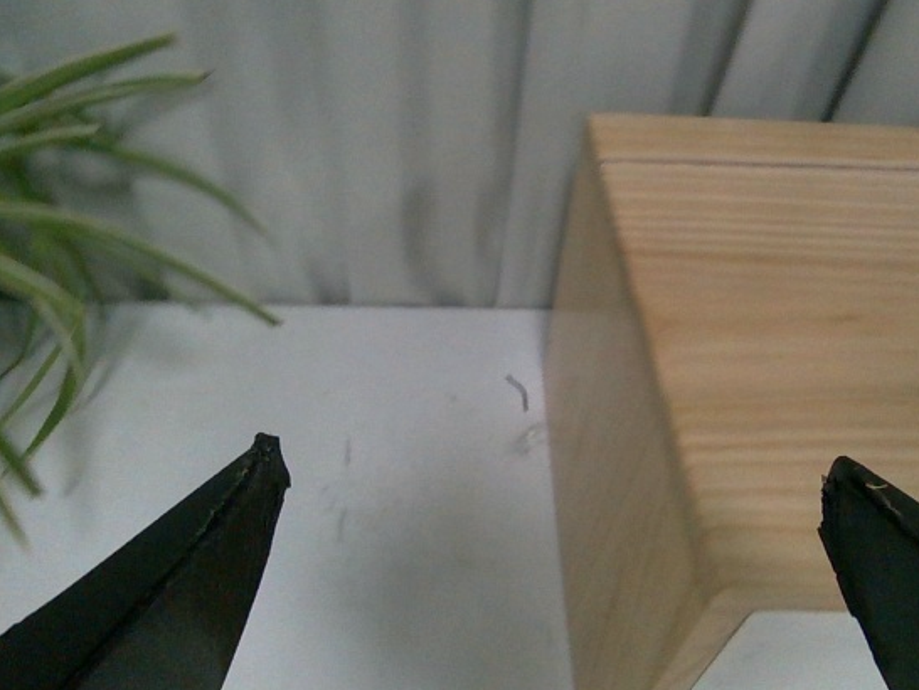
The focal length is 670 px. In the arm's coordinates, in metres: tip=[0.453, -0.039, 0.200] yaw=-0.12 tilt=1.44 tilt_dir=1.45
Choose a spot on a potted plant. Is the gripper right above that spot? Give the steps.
Potted plant: at (32, 253)
Going straight down, the gripper lands at: (496, 678)
Gap right in the picture ≈ -0.274 m
Gap up in the picture ≈ 0.276 m
Picture right, in the arm's axes = (cos(yaw), sin(yaw)) = (cos(-0.12), sin(-0.12)) = (0.993, -0.120)
Picture up, in the arm's axes = (-sin(yaw), cos(yaw)) = (0.120, 0.993)
Move = gap right × picture right + gap up × picture up = -0.274 × (0.993, -0.120) + 0.276 × (0.120, 0.993) = (-0.239, 0.307) m
Goal = tip + move = (0.453, -0.039) + (-0.239, 0.307) = (0.214, 0.268) m
Length of the move = √((-0.239)² + 0.307²) = 0.389 m
Lined up (within 0.02 m)? 0.389 ≥ 0.02, so no
